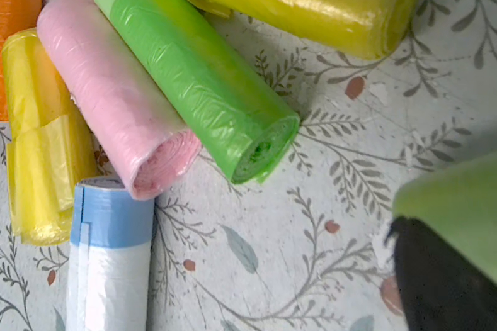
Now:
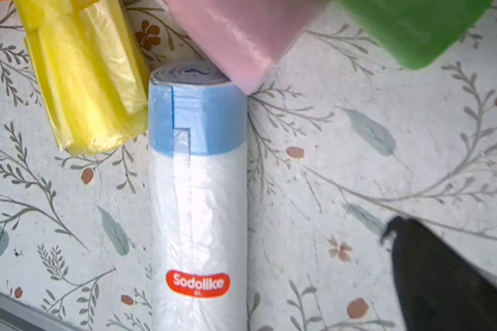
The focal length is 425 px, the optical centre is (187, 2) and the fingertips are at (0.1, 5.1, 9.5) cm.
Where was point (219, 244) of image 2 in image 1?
out of view
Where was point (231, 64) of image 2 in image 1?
[119, 171]
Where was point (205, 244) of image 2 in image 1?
out of view
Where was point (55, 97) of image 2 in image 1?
[17, 191]
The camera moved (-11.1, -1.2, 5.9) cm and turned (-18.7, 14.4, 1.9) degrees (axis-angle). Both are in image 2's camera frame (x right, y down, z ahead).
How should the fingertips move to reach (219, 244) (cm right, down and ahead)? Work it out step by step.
Match in image 1: out of view, so can't triangulate
Depth by eye ≈ 18.5 cm
Right of the camera ≈ 1.4 cm
Down from the camera ≈ 9.9 cm
From the fingertips = (right, down, depth) − fingertips = (1.4, 9.9, 18.5) − (0.1, 5.1, 9.5) = (1.3, 4.8, 9.0) cm
Between the fingers? no
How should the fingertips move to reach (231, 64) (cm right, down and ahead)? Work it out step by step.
Match in image 1: (119, 171)
Lens distortion: small
Corrected for the turn = (119, 171) rotated by (18.7, -14.4, -1.9) degrees = (15, 34)
Parallax in x = 15 − 231 = -216 px
Pixels from centre = 15 − 187 = -172 px
Depth = (focal length × move right − pixels from centre × move ahead) / parallax = (425 × (-11.1) − (-172) × 5.9) / (-216) = (-4717.5 − (-1014.8)) / (-216) = -3702.7 / (-216) = 17.1 cm
Right of the camera = (x − centre x) × depth / focal length = (231 − 187) × 17.1 / 425 = 1.8 cm
Down from the camera = (y − centre y) × depth / focal length = (64 − 2) × 17.1 / 425 = 2.5 cm
From the fingertips = (right, down, depth) − fingertips = (1.8, 2.5, 17.1) − (0.1, 5.1, 9.5) = (1.7, -2.6, 7.6) cm
Between the fingers? no
